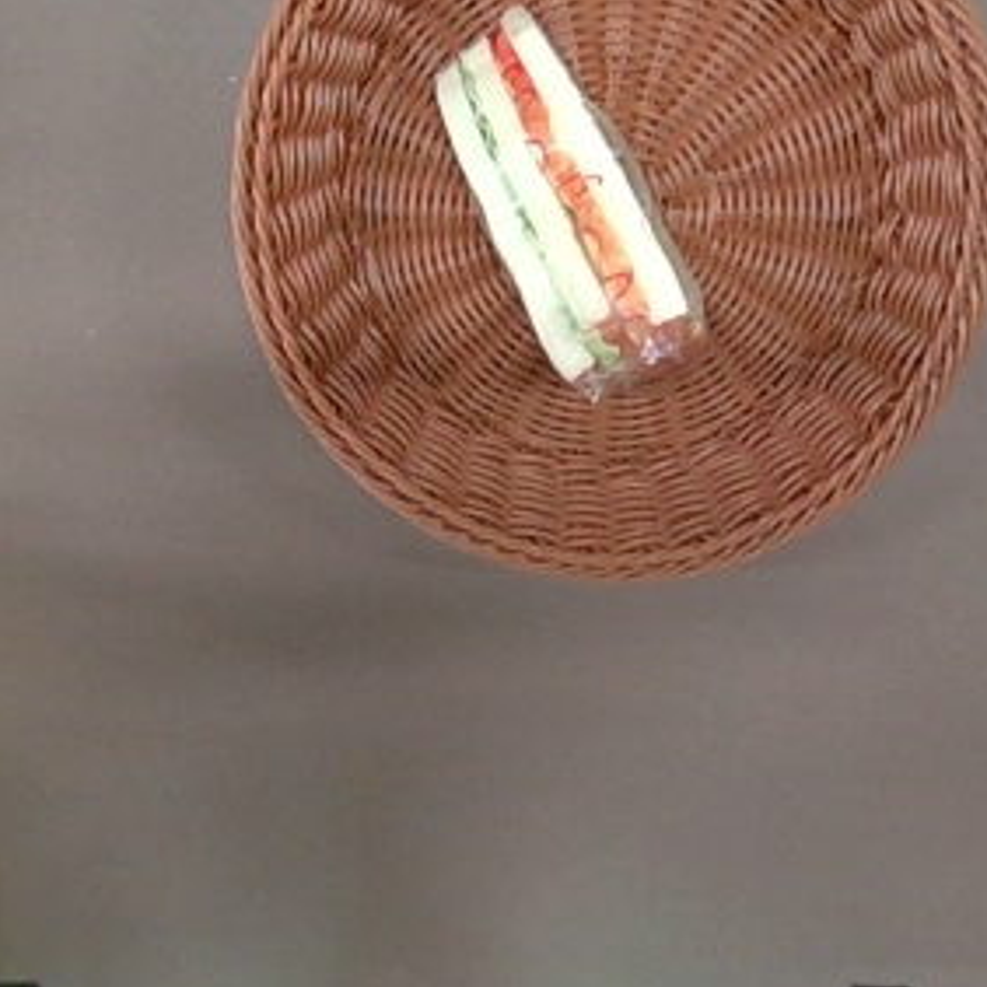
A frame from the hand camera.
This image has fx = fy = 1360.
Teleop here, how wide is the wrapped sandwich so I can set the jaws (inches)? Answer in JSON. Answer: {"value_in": 2.2}
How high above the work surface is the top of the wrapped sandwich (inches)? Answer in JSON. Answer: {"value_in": 5.1}
